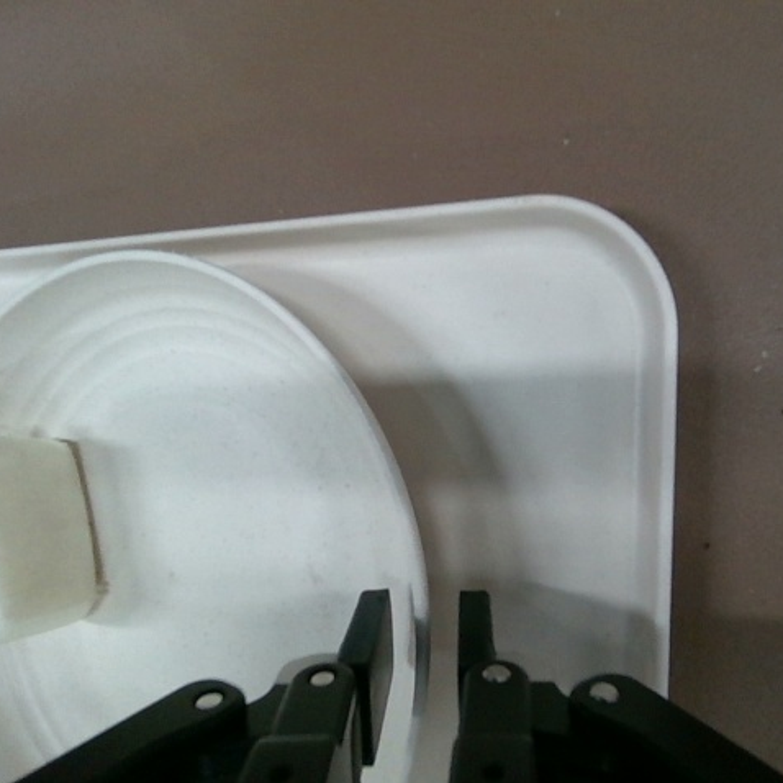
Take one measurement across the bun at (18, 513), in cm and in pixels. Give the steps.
True size ≈ 6.2 cm
Opposite edges: (18, 438), (18, 638)
Apparent size = 638 - 438 = 200 px
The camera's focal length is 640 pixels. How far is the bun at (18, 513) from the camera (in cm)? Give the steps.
Distance from the camera = focal length · true size / apparent size = 640 · 6.2 / 200 = 19.8 cm
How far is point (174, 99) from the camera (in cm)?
22.0
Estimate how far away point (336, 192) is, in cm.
19.5
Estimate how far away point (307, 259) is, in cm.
19.5
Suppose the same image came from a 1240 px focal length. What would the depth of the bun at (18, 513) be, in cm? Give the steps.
Distance from the camera = focal length · true size / apparent size = 1240 · 6.2 / 200 = 38.4 cm
